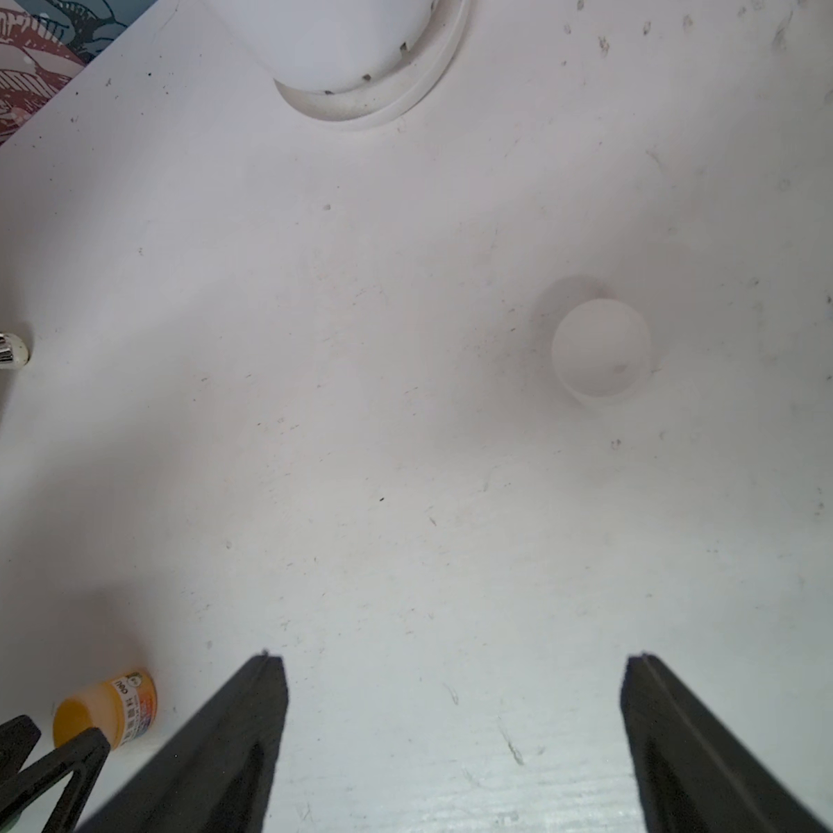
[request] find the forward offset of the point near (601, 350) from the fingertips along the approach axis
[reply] 3.6 in
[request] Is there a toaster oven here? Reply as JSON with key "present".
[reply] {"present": false}
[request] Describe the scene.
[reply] A scuffed white surface is seen from above, with dark gripper fingers at the bottom edge. A small translucent white round object sits right of centre, and a larger white round object is at the top. A small orange container with a label lies at the lower left, and a patterned red and blue material shows in the top left corner.
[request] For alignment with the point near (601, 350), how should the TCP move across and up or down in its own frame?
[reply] 2.0 in right and 1.3 in up
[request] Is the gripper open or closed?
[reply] The gripper is open.
